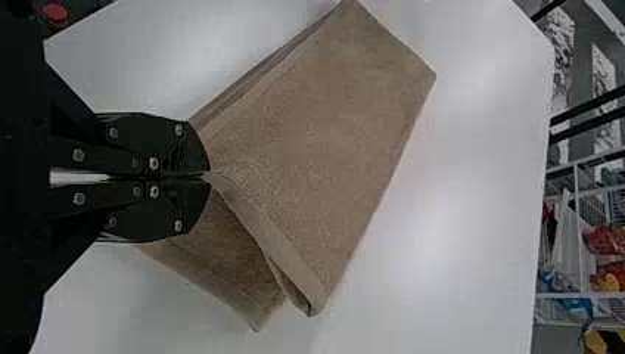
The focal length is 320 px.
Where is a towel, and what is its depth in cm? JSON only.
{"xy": [325, 126], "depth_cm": 33.1}
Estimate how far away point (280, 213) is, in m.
0.274
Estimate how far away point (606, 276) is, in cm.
123.7
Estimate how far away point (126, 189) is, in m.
0.133
